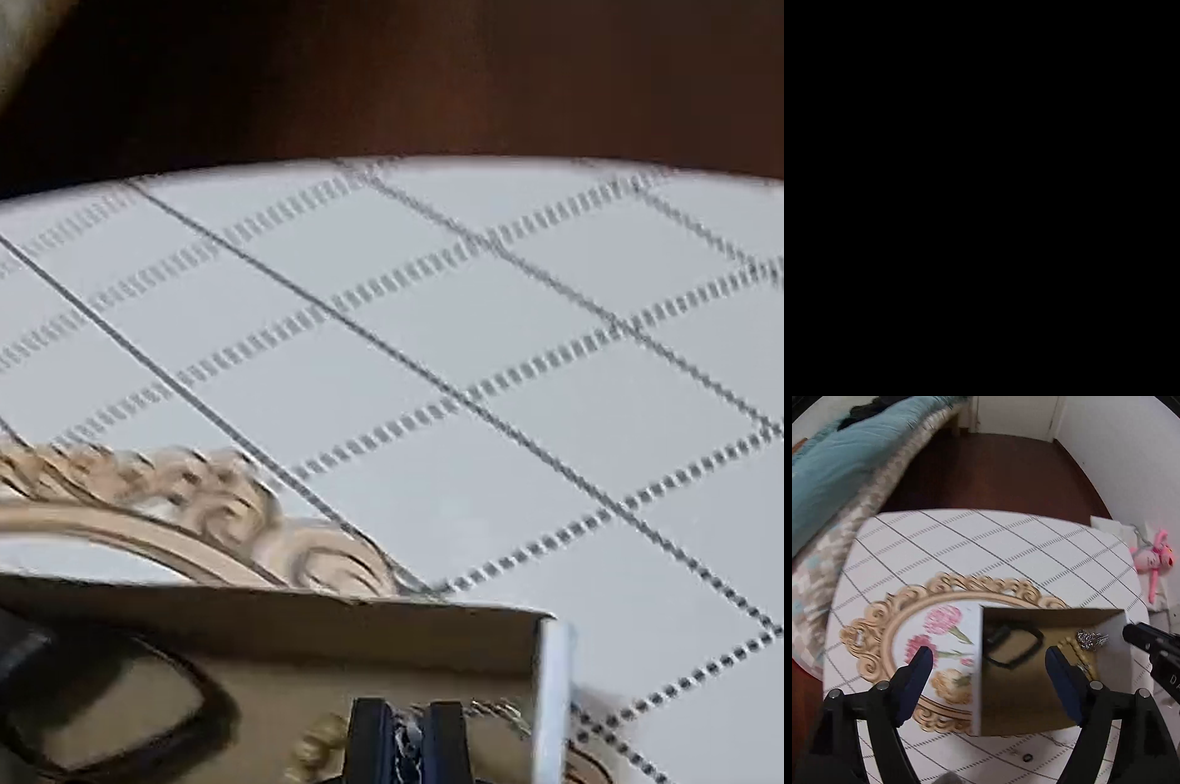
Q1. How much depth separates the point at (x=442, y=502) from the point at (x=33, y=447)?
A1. Around 4 cm, I think.

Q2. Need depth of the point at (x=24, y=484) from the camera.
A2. Approximately 27 cm.

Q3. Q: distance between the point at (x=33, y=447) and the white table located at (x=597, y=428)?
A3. Just about 21 cm.

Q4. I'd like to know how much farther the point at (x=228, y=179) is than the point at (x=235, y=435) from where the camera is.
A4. Depth difference is 7 cm.

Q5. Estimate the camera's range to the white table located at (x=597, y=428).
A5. Roughly 24 cm.

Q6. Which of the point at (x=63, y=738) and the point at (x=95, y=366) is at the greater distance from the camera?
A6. I think the point at (x=95, y=366).

